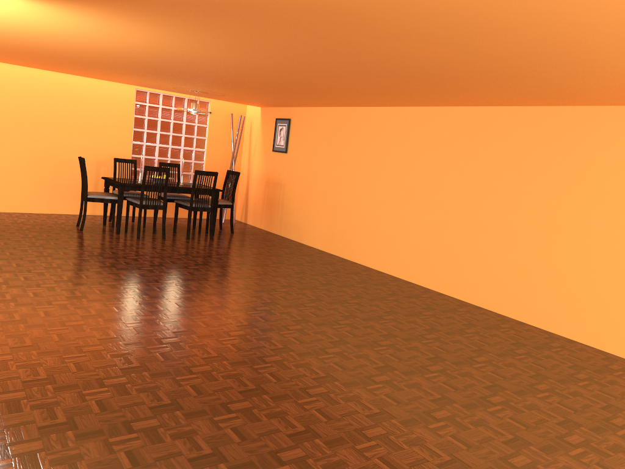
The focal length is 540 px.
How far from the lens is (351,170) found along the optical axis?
614cm

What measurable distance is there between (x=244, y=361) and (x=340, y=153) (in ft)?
12.6

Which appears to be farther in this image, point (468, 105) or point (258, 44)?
point (468, 105)

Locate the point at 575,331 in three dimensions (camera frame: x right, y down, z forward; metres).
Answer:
(1.95, 0.72, 4.01)

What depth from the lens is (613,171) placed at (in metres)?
3.81

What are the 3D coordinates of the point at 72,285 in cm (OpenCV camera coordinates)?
(-172, 37, 389)

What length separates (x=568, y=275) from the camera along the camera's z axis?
406cm

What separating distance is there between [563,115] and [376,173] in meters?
2.09

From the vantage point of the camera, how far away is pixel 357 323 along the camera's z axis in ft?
12.4

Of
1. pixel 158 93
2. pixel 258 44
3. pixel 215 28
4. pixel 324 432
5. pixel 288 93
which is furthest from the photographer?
pixel 158 93

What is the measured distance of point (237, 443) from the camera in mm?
2076

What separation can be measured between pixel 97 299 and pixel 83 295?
0.12 m

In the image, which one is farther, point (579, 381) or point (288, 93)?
point (288, 93)

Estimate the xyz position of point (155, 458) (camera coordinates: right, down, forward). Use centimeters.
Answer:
(-55, 79, 192)

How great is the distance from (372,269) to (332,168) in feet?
4.50

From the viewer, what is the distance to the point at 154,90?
732cm

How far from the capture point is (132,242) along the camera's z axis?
5662mm

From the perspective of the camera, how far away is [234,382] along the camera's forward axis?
2.61 meters

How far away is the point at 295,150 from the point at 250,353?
14.5ft

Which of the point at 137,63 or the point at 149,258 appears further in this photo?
the point at 149,258

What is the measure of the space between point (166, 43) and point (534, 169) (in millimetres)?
2915

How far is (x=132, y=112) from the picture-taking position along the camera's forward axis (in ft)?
23.7

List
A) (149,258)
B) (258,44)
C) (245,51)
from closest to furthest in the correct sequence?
(258,44), (245,51), (149,258)
